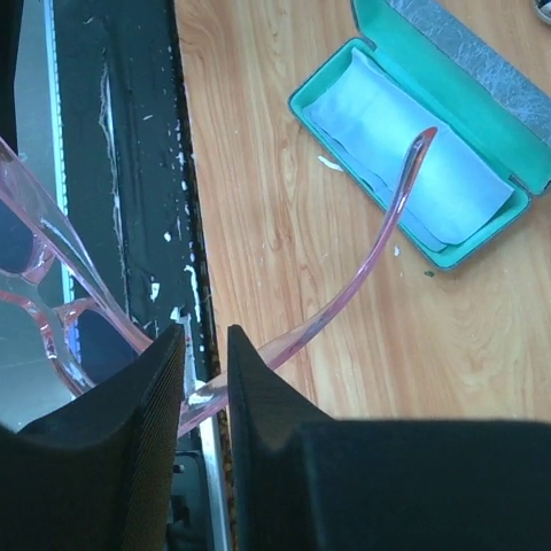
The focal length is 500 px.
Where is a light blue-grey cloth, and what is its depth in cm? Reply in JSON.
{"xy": [372, 119], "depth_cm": 33.2}
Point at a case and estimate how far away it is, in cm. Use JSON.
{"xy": [442, 66], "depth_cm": 25.9}
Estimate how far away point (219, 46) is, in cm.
39.4
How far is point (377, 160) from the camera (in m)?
0.326
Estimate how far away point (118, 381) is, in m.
0.099
